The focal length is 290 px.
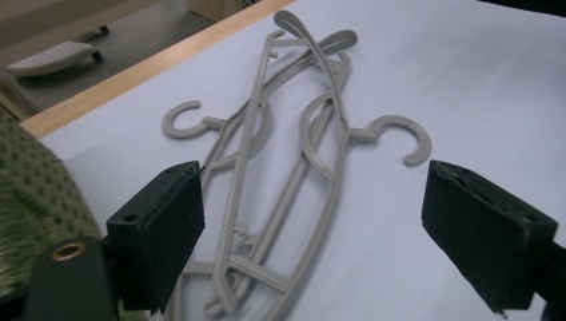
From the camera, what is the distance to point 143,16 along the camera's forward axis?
195.0 centimetres

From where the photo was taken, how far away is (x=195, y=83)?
398 millimetres

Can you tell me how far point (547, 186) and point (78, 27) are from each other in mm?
1528

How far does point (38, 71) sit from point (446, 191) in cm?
193.6

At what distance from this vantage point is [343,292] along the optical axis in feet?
0.70

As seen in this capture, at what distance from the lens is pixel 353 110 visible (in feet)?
1.10

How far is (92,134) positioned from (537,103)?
1.685 feet

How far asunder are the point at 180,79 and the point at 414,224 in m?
0.35

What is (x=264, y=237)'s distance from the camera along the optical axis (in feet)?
0.79

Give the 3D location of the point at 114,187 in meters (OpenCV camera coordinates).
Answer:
(-0.174, 0.028, 0.295)

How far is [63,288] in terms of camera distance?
51 millimetres

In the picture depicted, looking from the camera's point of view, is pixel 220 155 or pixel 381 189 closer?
pixel 381 189

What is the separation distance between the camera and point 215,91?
382mm

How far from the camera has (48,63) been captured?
1453 millimetres

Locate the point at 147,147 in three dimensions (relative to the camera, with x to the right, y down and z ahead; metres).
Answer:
(-0.154, -0.014, 0.327)

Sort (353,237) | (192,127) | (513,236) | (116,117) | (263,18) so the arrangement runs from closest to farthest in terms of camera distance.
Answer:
1. (513,236)
2. (353,237)
3. (192,127)
4. (116,117)
5. (263,18)

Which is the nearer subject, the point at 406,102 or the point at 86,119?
the point at 406,102

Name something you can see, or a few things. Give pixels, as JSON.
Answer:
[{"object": "hangers", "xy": [280, 201]}]
